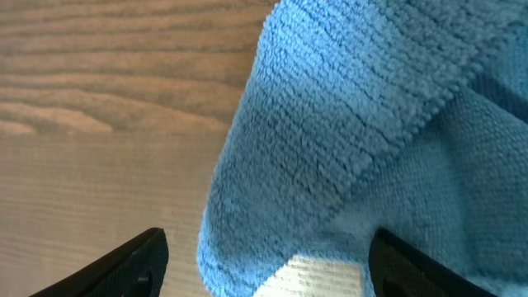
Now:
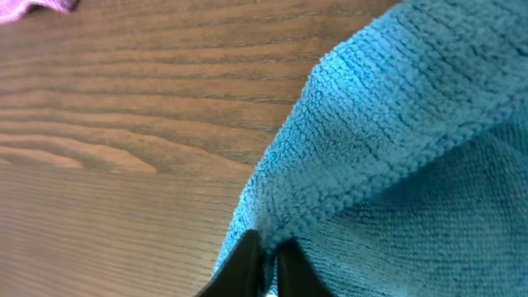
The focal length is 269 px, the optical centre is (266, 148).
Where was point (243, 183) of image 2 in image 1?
[198, 135]
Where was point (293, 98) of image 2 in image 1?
[242, 46]
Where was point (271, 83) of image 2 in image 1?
[222, 32]
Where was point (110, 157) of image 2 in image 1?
[64, 120]
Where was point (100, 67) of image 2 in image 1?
[45, 24]
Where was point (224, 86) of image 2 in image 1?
[175, 38]
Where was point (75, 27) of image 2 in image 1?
out of view
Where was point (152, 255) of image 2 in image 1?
[113, 213]
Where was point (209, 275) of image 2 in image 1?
[170, 228]
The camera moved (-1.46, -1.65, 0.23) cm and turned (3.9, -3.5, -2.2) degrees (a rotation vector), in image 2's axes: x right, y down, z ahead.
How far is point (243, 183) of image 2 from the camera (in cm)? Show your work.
Same point in image 1: (198, 135)
Lens distortion: small
Corrected for the turn = (198, 135) rotated by (-3.9, 3.5, 2.2) degrees = (216, 151)
Shift in y = 151 - 183 = -32 px
Pixels from centre = 151 - 148 = 3 px
Depth = (focal length * move down - pixels from centre * move ahead) / shift = (269 * (-1.65) - 3 * 0.23) / (-32) = (-443.85 - 0.69) / (-32) = -444.54 / (-32) = 13.9 cm
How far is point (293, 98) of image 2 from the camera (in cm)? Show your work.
Same point in image 1: (242, 46)
Lens distortion: small
Corrected for the turn = (242, 46) rotated by (-3.9, 3.5, 2.2) degrees = (262, 66)
Shift in y = 66 - 98 = -32 px
Pixels from centre = 66 - 148 = -82 px
Depth = (focal length * move down - pixels from centre * move ahead) / shift = (269 * (-1.65) - (-82) * 0.23) / (-32) = (-443.85 - (-18.86)) / (-32) = -424.99 / (-32) = 13.3 cm
